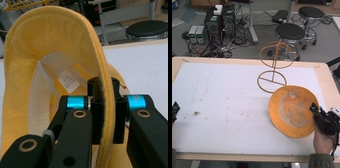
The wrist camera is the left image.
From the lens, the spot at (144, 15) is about 177.1 cm away.
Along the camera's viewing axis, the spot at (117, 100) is 8.8 cm out.
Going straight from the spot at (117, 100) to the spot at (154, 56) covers 32.9 cm.
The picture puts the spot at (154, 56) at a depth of 36.9 cm.
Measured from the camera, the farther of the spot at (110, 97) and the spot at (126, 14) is the spot at (126, 14).
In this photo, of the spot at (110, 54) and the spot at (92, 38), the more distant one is the spot at (110, 54).
